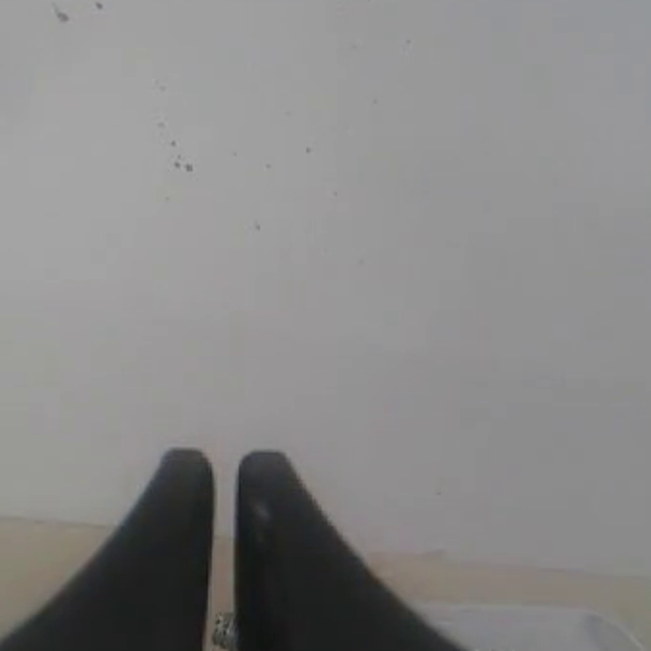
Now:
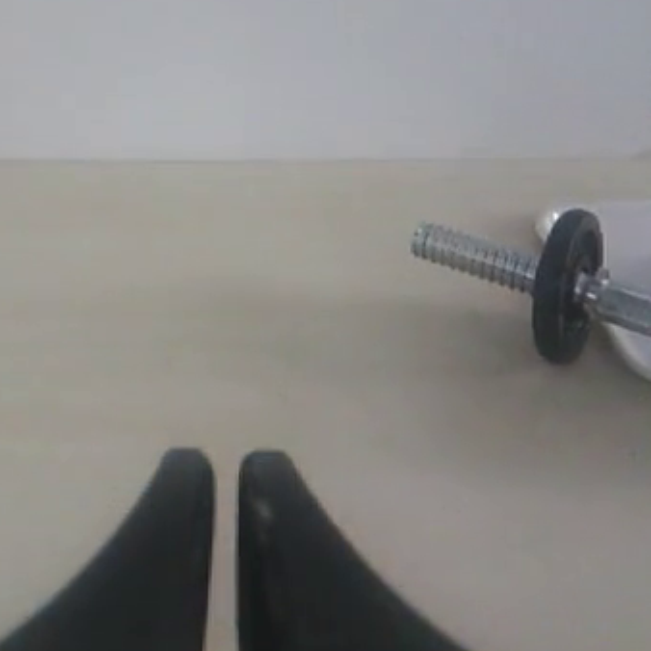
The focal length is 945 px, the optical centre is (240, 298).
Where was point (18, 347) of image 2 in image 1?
out of view
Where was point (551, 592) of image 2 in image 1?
out of view
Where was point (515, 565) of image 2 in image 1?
out of view
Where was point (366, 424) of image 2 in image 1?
out of view
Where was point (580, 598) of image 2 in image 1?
out of view
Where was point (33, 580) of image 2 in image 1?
out of view
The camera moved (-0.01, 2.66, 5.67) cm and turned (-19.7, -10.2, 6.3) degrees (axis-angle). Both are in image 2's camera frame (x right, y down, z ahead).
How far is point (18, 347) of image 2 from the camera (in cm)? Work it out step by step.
Match in image 1: out of view, so can't triangulate
Depth ≈ 59.4 cm
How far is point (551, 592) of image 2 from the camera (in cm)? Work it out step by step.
Match in image 1: out of view, so can't triangulate
Depth ≈ 44.9 cm
